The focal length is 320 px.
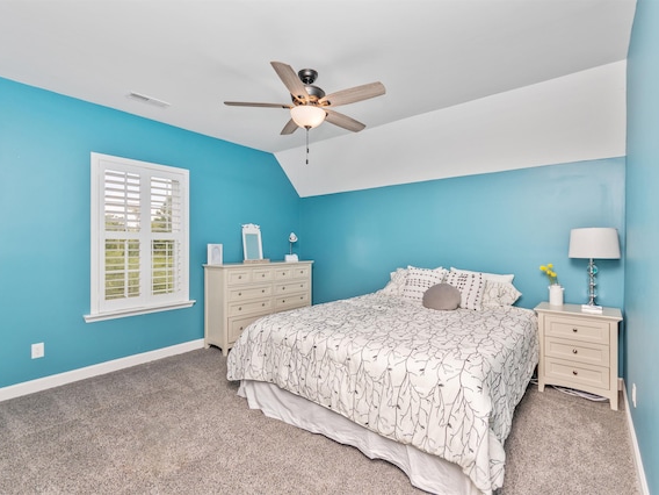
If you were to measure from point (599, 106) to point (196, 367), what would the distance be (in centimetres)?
435

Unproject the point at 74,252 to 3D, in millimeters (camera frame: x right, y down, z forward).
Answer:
(-2384, 49, 3097)

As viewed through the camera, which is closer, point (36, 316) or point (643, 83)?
point (643, 83)

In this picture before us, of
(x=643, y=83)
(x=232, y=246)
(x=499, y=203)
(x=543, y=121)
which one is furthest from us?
(x=232, y=246)

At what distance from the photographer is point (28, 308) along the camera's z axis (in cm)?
286

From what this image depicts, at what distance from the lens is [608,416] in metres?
2.32

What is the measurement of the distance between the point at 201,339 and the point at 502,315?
339cm

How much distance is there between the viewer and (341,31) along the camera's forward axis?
207 cm

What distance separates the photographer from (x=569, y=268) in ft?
10.0

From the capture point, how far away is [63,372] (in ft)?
9.96

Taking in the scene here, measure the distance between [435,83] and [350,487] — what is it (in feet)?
9.49

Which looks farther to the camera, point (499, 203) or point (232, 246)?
point (232, 246)

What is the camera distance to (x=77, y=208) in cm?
311

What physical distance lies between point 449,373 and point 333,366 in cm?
74

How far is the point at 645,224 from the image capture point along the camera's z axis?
1679 mm

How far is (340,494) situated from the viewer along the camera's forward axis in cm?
167

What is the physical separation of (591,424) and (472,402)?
1395 mm

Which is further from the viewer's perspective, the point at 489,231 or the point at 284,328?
the point at 489,231

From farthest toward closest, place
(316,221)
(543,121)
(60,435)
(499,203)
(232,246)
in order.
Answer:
(316,221)
(232,246)
(499,203)
(543,121)
(60,435)

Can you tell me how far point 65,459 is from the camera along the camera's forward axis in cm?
198

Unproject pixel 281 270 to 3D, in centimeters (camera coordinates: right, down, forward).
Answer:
(-65, 31, 444)

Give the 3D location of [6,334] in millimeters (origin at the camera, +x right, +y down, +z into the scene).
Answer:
(-2682, 719, 2758)

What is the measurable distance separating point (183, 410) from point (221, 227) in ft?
7.59
